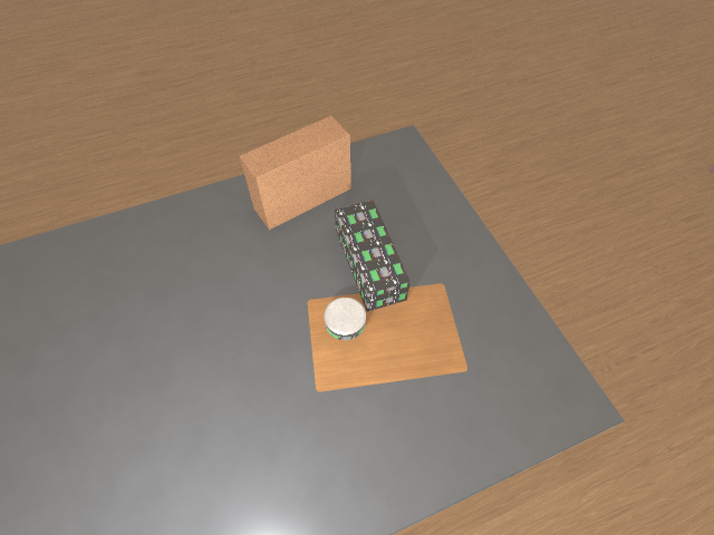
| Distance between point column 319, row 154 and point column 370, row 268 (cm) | 27.6 centimeters |
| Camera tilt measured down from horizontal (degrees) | 57° |
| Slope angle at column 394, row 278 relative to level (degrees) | 0° |
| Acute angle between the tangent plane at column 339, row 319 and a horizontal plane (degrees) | 0° |
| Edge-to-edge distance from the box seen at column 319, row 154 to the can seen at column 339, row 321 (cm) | 25.8 centimeters |
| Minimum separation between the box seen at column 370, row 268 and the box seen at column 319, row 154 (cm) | 8.8 centimeters |
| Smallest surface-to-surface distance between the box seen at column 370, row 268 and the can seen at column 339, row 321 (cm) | 0.8 centimeters |
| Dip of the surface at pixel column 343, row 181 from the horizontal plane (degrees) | 90° |
